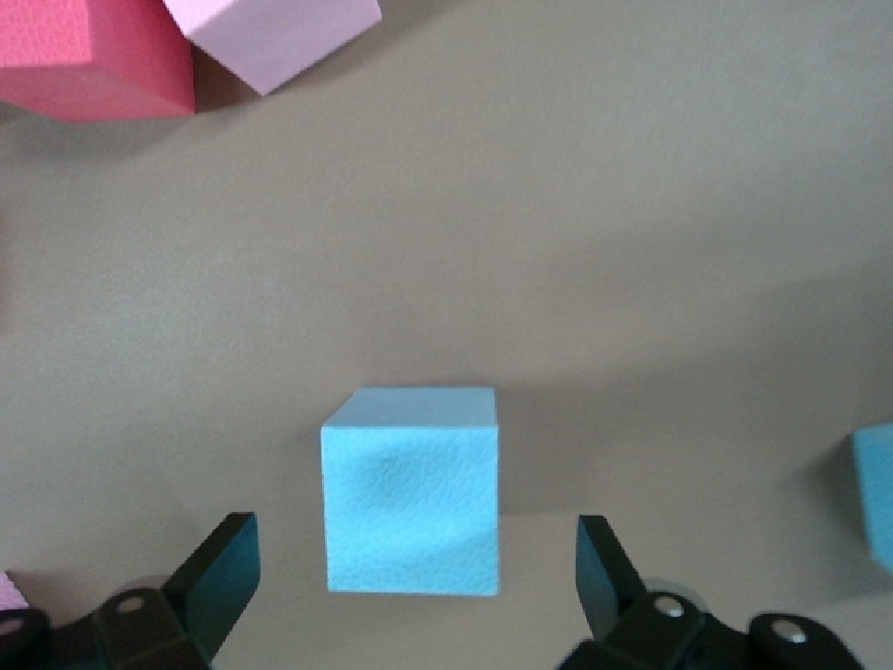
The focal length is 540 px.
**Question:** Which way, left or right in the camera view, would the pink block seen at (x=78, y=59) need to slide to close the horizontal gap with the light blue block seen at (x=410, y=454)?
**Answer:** Right

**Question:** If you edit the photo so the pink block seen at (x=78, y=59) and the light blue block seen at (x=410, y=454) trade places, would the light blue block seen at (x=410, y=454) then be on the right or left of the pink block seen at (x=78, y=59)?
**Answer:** Left

